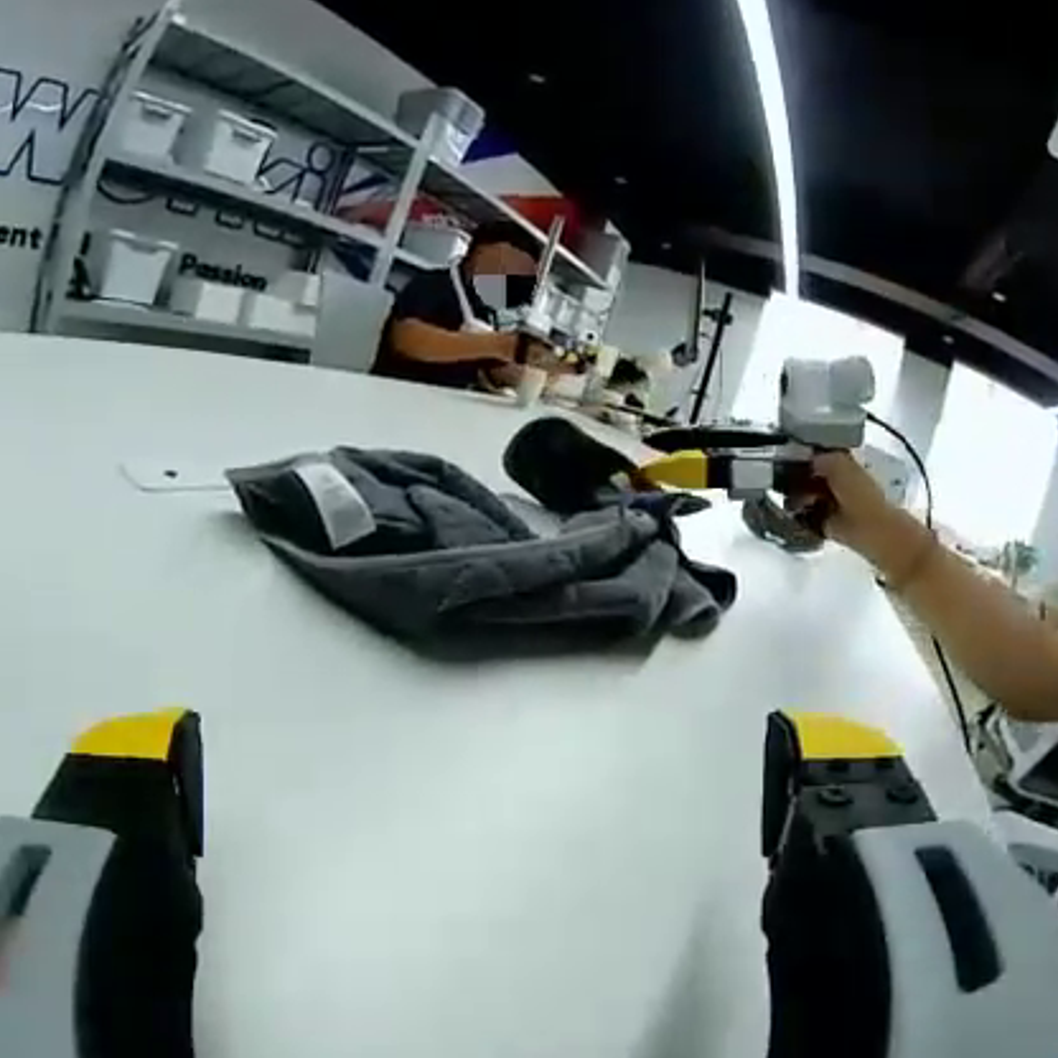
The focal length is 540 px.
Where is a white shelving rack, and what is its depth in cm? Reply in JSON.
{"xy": [413, 169], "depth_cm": 232.3}
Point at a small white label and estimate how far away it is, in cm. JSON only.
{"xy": [347, 517], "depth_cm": 29.4}
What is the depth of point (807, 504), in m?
0.378
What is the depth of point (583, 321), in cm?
487.5
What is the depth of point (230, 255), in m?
2.366
